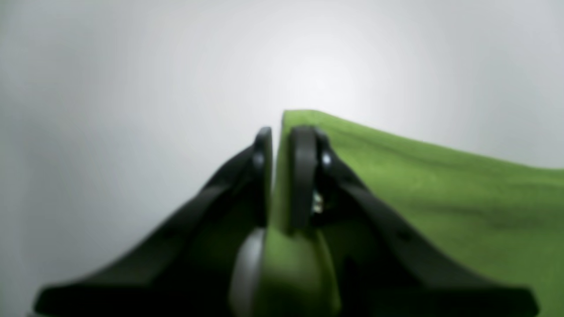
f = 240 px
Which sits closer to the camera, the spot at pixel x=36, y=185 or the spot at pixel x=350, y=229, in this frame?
The spot at pixel x=350, y=229.
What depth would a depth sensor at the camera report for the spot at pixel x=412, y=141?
0.132 m.
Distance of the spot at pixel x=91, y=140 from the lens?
0.138 m.
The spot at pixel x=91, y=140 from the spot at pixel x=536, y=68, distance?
0.260 m.
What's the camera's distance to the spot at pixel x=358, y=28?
0.138 m.
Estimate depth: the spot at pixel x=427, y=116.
0.134 m.
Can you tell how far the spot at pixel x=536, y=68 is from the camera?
0.135 m.
